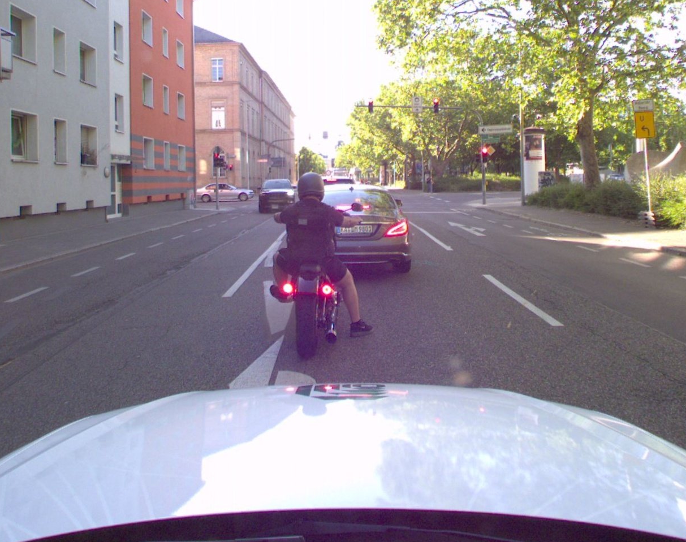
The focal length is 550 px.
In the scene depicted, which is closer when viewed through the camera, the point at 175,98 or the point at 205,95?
the point at 175,98

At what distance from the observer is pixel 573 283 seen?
809 centimetres

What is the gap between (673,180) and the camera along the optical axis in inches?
583

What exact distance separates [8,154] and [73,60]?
4.69 metres

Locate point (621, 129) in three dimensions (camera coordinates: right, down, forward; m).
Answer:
(13.12, -6.66, 25.38)

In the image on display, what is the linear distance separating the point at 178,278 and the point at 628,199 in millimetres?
13919

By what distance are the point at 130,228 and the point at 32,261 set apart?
724 centimetres

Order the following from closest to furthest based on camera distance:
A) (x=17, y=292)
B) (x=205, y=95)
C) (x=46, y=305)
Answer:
1. (x=46, y=305)
2. (x=17, y=292)
3. (x=205, y=95)

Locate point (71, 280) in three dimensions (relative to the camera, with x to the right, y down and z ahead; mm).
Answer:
(-4455, 104, 9045)

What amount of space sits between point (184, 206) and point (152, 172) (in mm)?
5647

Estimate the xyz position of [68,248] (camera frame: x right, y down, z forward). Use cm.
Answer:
(-661, -58, 1314)

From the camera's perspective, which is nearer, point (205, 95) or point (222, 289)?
point (222, 289)

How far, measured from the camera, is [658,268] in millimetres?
9391

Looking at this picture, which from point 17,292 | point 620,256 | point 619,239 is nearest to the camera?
point 17,292

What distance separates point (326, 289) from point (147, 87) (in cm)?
2251

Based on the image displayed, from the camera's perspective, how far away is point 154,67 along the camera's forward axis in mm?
23859

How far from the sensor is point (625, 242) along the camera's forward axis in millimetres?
13069

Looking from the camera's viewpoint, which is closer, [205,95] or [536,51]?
[536,51]

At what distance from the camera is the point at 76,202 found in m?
17.3

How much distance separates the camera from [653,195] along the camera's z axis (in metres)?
15.5

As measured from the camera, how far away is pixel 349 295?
18.0 ft

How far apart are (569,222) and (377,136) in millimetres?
59851

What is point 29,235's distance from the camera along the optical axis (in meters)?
15.1
